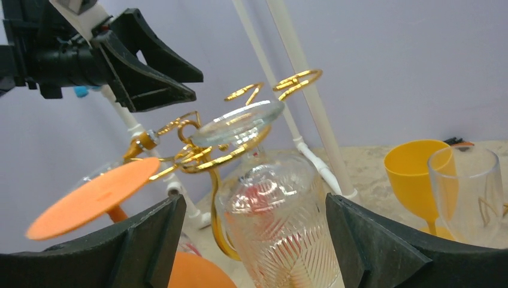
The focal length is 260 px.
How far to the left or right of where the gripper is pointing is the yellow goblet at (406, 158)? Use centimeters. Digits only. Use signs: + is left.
-21.9
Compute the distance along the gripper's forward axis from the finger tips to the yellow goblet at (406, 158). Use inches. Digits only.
6.5
